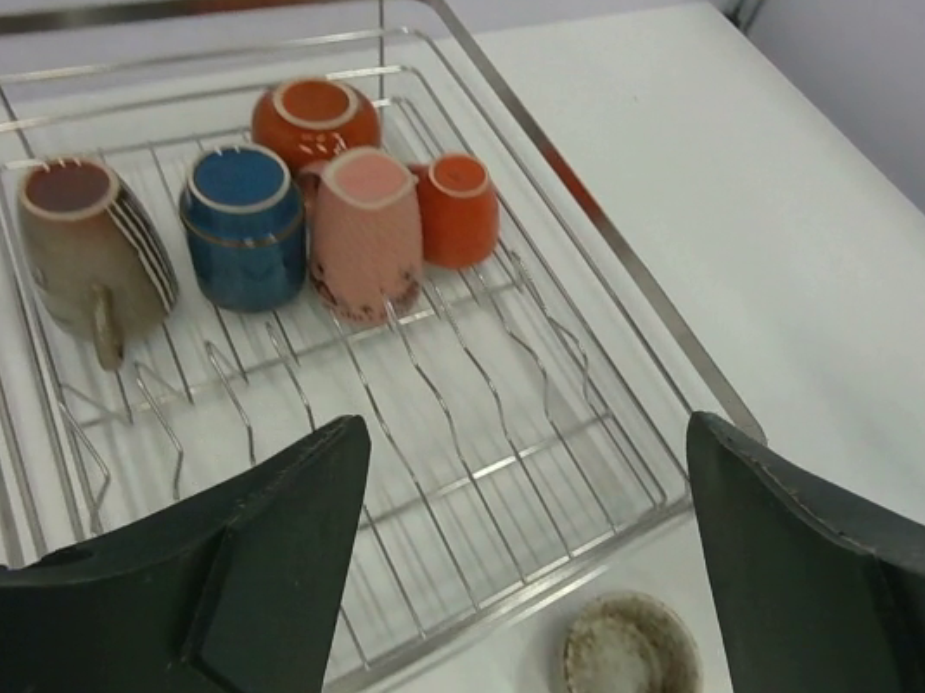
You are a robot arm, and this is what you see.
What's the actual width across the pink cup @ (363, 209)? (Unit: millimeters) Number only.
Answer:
61
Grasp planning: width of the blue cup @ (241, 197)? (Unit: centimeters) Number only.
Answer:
6.0
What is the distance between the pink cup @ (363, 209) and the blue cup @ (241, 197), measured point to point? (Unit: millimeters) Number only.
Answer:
62
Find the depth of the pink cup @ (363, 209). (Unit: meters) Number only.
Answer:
0.346
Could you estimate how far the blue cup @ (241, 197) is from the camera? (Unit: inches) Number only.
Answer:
13.5
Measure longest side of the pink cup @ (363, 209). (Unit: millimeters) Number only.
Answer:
102
